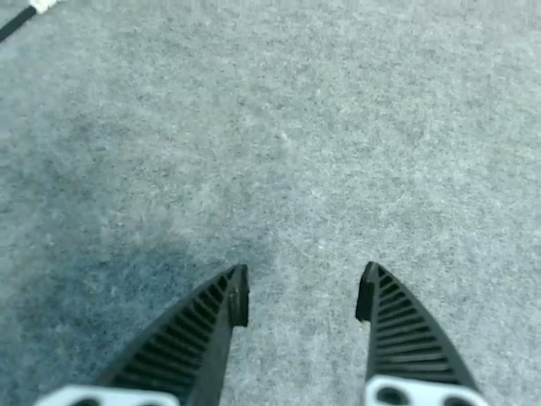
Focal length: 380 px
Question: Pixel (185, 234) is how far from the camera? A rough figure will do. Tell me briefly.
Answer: Estimated at 180 mm.

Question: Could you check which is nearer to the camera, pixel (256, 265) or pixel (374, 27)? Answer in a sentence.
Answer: It looks like pixel (256, 265) is nearer.

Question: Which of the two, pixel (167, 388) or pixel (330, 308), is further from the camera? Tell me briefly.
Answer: Probably pixel (330, 308).

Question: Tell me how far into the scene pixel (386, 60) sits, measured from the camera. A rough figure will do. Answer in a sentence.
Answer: It's about 257 mm away.

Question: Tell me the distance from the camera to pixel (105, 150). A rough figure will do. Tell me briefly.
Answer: Approximately 194 mm.

